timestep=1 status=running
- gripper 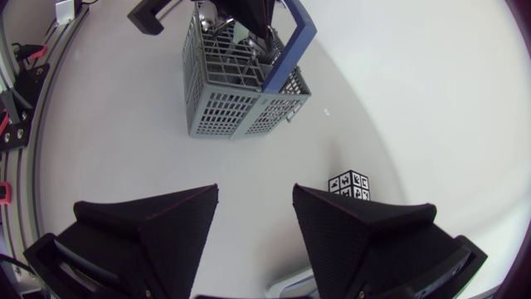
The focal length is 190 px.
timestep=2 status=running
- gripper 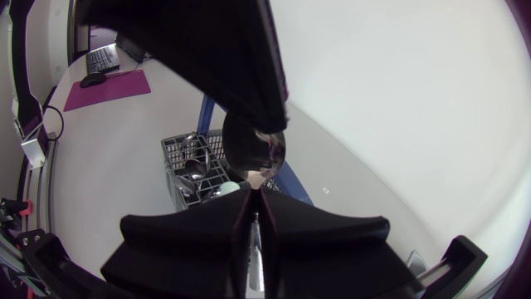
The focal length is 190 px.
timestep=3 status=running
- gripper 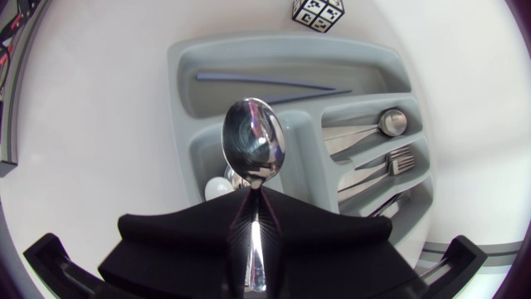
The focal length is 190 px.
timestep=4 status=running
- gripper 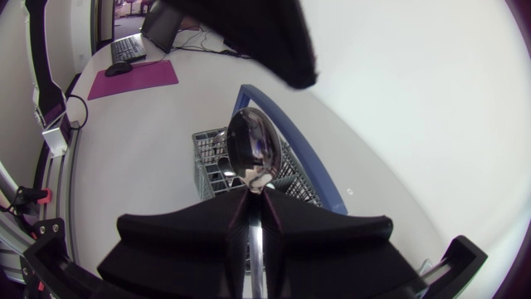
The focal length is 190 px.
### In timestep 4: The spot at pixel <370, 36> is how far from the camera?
About 52.6 centimetres.

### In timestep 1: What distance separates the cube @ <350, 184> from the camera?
About 30.0 centimetres.

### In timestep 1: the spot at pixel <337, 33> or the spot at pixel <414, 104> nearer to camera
The spot at pixel <414, 104>.

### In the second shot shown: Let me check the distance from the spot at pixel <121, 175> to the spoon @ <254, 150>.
About 35.9 centimetres.

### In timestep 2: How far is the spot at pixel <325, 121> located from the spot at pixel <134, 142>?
About 67.1 centimetres.

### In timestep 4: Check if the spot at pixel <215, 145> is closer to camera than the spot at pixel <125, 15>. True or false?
True.

